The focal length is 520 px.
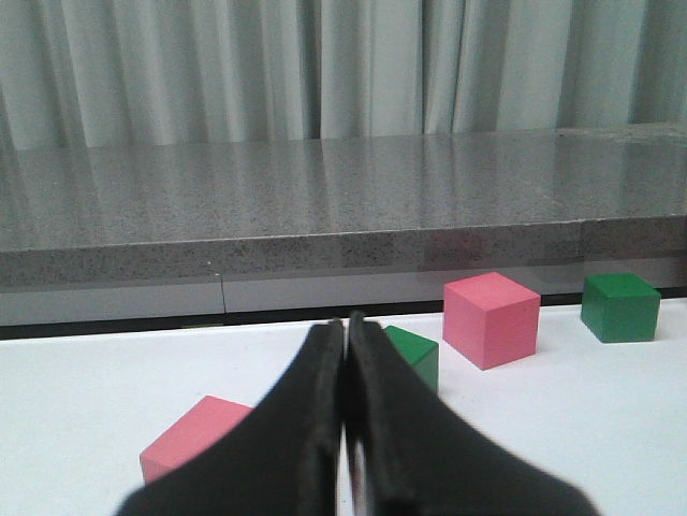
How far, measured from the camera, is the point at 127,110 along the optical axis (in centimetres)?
113.1

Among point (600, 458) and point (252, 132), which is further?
point (252, 132)

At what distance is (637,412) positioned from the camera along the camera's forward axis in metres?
0.407

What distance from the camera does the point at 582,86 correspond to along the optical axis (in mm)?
1170

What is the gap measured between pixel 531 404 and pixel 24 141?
3.635 feet

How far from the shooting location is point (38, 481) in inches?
14.48

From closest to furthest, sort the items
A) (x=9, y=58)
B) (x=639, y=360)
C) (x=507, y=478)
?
(x=507, y=478), (x=639, y=360), (x=9, y=58)

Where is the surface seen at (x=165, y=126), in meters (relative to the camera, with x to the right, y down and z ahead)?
(-0.373, -0.225, 1.105)

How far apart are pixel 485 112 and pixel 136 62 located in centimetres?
74.2

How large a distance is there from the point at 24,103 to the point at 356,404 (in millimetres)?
1217

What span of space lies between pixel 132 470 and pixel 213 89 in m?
0.889

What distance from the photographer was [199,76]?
1118mm

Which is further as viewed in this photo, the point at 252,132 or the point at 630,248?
the point at 252,132

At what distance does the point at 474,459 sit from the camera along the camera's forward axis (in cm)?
6.6

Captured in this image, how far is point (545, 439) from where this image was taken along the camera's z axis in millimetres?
386

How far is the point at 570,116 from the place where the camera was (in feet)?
3.894

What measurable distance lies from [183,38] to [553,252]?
2.871 feet

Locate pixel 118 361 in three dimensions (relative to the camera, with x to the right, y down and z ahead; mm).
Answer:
(-216, 122, 507)

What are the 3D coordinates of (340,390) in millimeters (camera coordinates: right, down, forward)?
(-1, 31, 103)

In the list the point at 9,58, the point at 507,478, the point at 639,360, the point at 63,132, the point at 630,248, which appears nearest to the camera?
the point at 507,478

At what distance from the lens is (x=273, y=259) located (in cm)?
53.8

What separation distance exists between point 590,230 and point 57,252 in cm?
53.4

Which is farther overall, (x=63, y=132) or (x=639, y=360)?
(x=63, y=132)
